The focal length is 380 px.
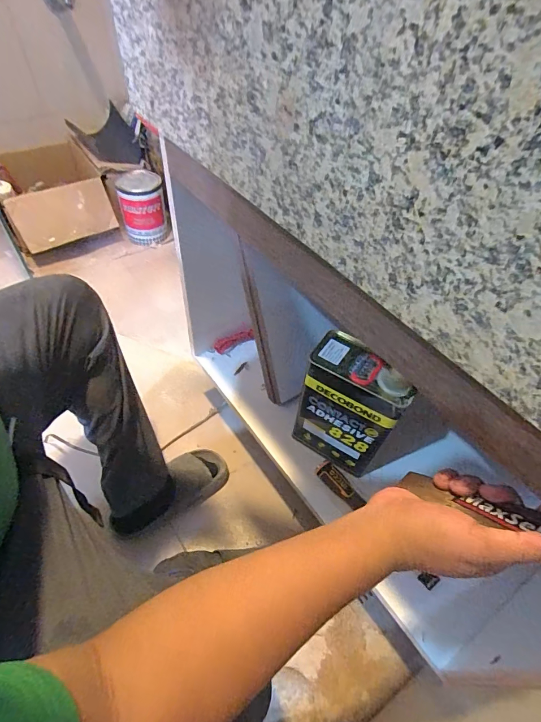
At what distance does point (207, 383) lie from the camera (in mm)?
1046

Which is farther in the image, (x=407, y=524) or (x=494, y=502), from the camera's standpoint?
(x=494, y=502)

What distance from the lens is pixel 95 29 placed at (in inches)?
53.81

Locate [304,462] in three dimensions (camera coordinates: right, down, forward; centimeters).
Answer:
(6.7, 20.7, 73.2)

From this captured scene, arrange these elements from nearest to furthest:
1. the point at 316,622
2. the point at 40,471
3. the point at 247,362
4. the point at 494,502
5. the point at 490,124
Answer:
the point at 490,124
the point at 316,622
the point at 494,502
the point at 40,471
the point at 247,362

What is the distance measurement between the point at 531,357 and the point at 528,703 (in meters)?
0.387

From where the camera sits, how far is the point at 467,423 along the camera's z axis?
324 millimetres

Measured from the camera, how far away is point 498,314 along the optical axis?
23.7cm

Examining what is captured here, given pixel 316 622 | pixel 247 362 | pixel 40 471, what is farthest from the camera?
pixel 247 362

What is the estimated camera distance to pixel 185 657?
21.7 cm

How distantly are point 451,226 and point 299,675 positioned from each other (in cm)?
75.0

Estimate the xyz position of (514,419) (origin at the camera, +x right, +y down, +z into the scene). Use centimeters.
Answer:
(18.3, 4.7, 29.0)

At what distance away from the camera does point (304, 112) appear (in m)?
0.303

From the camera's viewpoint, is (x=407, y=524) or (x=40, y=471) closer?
(x=407, y=524)

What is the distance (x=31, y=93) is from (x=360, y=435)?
177.1cm

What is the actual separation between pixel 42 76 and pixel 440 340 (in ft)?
6.001

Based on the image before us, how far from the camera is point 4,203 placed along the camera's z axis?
124.3cm

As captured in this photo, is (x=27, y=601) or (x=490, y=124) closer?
(x=490, y=124)

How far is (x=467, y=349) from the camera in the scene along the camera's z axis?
262 mm

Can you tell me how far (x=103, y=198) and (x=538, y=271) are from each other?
1.519 metres

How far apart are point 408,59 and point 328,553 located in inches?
12.21

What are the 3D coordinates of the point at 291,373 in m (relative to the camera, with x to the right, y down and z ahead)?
(0.044, 0.036, 0.816)

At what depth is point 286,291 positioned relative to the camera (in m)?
0.746
